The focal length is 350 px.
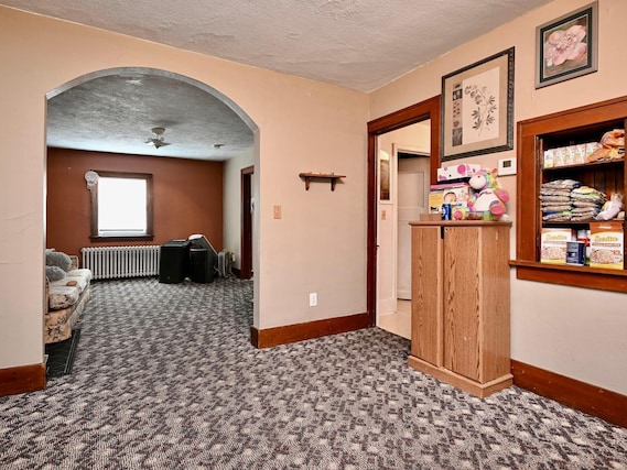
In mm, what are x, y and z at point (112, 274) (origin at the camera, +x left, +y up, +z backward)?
(3826, -755, -6719)

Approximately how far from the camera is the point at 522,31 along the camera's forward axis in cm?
235

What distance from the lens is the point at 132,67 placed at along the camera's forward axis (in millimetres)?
2608

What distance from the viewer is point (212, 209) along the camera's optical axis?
785cm

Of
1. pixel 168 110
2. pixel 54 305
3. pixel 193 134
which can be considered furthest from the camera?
pixel 193 134

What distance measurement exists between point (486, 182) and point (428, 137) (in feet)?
8.15

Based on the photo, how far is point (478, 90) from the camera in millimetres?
2613

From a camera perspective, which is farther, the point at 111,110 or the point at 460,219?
the point at 111,110

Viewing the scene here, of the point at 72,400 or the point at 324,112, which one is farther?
the point at 324,112

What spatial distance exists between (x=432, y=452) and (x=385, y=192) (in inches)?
119

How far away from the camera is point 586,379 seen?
2.06 meters

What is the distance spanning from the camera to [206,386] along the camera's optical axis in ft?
7.75

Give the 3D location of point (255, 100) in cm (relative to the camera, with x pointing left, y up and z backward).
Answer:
(52, 119, -313)

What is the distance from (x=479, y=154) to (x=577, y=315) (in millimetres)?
1234

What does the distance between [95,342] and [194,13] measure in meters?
2.89

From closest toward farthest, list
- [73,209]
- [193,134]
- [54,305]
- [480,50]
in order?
1. [480,50]
2. [54,305]
3. [193,134]
4. [73,209]

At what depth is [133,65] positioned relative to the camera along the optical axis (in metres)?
2.60

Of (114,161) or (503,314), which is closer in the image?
(503,314)

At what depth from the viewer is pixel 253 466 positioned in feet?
5.20

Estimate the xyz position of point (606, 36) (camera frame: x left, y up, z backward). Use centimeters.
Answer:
(-162, 110, -198)

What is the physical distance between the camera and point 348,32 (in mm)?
2516

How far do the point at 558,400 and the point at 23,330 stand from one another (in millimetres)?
3393

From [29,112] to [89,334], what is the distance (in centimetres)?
219
